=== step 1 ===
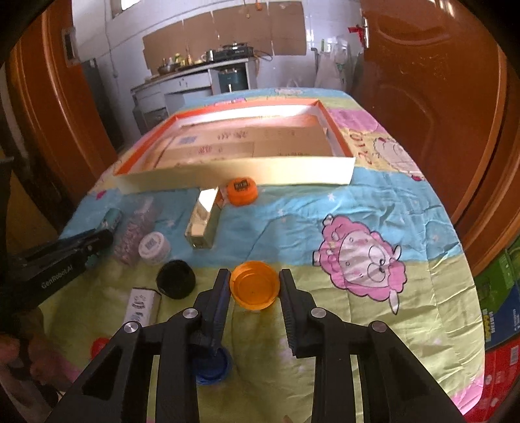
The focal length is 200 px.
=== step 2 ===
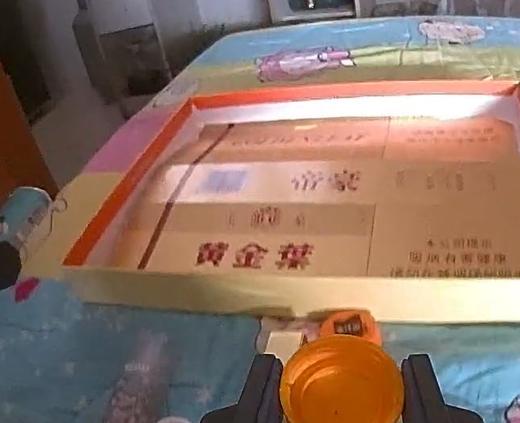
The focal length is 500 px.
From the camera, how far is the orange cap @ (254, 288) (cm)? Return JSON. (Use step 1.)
{"result_cm": 11}
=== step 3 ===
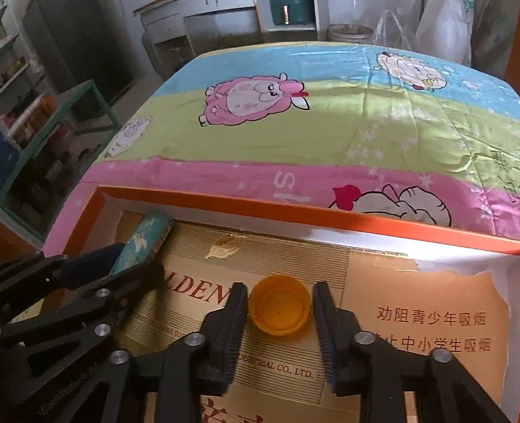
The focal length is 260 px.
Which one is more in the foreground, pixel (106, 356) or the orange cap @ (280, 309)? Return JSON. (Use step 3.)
{"result": "pixel (106, 356)"}
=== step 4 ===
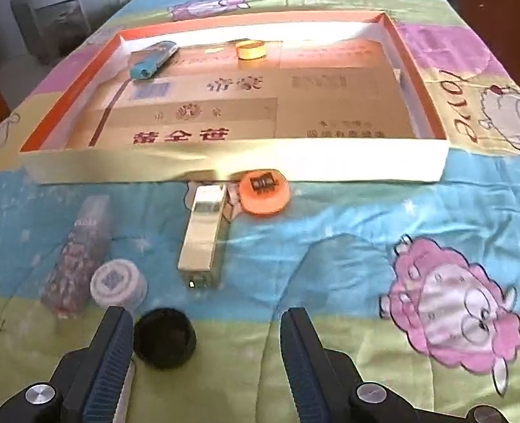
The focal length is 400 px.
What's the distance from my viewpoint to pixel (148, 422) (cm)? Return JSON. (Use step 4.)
{"result_cm": 16}
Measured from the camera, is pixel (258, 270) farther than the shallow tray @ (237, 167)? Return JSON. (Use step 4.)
{"result": false}
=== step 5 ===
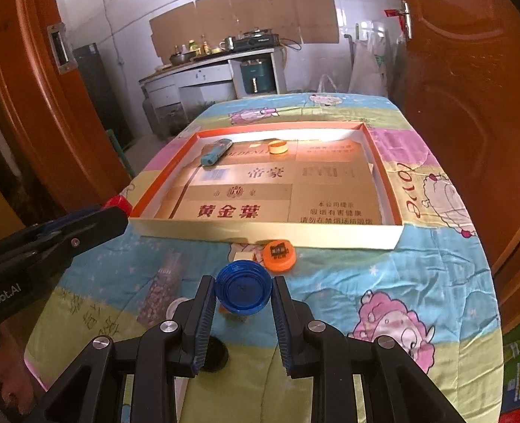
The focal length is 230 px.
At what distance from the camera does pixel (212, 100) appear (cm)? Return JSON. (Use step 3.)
{"result_cm": 27}
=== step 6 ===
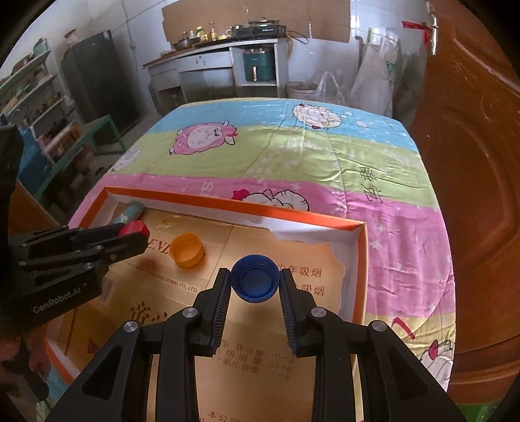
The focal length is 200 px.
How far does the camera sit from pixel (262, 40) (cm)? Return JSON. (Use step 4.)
{"result_cm": 41}
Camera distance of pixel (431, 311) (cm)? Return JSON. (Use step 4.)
{"result_cm": 18}
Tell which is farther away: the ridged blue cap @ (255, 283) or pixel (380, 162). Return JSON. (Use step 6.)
{"result": "pixel (380, 162)"}
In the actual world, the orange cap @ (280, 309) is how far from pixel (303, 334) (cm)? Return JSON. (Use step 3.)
{"result_cm": 2}
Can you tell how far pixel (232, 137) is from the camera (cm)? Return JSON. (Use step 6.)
{"result_cm": 29}
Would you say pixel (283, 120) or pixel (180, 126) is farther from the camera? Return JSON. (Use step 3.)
{"result": "pixel (180, 126)"}
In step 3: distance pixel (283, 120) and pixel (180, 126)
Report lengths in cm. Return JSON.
{"result_cm": 11}
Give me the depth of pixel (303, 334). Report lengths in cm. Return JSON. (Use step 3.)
{"result_cm": 11}
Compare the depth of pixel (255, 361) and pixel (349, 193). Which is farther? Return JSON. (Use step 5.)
{"result": "pixel (349, 193)"}
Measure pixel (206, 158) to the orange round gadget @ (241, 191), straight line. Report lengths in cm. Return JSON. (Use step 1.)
{"result_cm": 11}
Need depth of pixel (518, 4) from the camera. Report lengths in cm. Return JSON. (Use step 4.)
{"result_cm": 62}
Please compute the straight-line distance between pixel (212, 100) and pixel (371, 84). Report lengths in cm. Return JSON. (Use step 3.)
{"result_cm": 17}
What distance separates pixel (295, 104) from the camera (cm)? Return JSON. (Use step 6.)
{"result_cm": 34}
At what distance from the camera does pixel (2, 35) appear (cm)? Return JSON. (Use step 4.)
{"result_cm": 224}
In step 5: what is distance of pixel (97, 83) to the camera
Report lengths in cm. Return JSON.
{"result_cm": 184}
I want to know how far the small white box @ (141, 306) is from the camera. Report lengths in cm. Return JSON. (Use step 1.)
{"result_cm": 12}
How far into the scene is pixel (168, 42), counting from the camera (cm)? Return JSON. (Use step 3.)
{"result_cm": 145}
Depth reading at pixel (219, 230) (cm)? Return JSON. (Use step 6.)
{"result_cm": 19}
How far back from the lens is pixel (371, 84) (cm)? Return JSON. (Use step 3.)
{"result_cm": 23}
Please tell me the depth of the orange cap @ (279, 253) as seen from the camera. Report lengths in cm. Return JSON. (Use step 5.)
{"result_cm": 20}
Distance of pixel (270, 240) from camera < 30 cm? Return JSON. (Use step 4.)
{"result": true}
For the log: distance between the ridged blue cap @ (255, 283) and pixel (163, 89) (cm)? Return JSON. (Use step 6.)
{"result_cm": 200}
